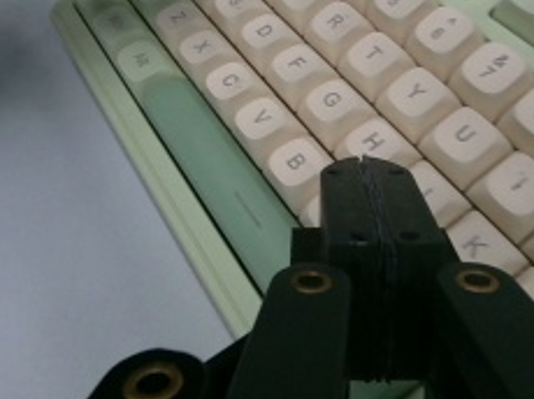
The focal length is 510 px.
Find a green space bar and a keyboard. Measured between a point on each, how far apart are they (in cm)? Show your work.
Green space bar: pixel (254, 219), depth ≈ 13.3 cm
Keyboard: pixel (361, 28), depth ≈ 15.6 cm
Offset in the image plane ≈ 6.4 cm
Depth offset = 15.6 − 13.3 = 2.3 cm
Total distance = √(offset in the image plane² + depth offset²) = √(6.4² + 2.3²) = 6.8 cm
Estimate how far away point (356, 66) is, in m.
0.15
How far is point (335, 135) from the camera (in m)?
0.14
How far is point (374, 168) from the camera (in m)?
0.10
